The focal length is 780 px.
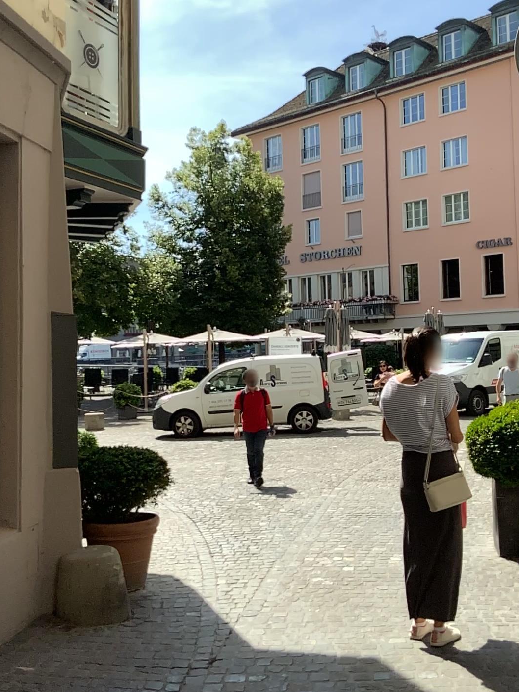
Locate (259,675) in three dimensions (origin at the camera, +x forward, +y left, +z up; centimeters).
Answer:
(378, 0, -157)

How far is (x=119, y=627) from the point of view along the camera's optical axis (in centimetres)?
458

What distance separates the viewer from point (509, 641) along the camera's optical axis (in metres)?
4.00

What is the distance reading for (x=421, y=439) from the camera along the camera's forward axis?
4.23m

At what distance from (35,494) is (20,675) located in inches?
43.2

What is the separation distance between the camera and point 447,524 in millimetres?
4236

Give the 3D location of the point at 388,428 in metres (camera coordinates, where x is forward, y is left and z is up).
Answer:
(4.38, -0.72, -0.46)

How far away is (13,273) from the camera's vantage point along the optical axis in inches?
183

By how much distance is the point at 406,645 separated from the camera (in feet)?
13.5

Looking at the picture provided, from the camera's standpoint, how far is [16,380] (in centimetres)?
466

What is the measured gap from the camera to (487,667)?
370cm

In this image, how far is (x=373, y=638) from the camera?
13.9 feet

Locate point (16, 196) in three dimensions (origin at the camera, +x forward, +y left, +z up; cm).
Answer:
(463, 142, 88)
